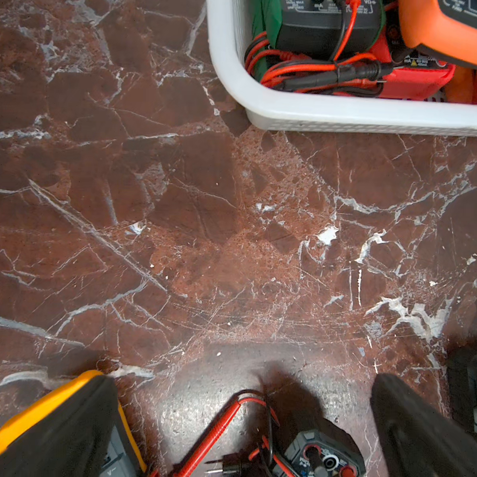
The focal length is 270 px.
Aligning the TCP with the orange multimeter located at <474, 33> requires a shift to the right.
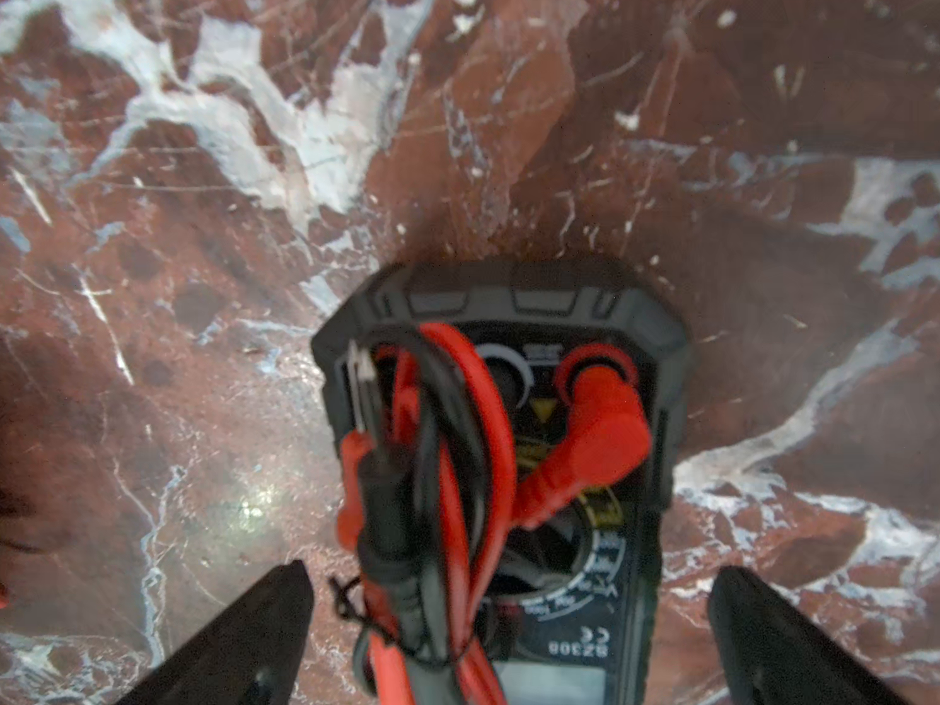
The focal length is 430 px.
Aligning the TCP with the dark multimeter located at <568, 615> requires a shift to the right.
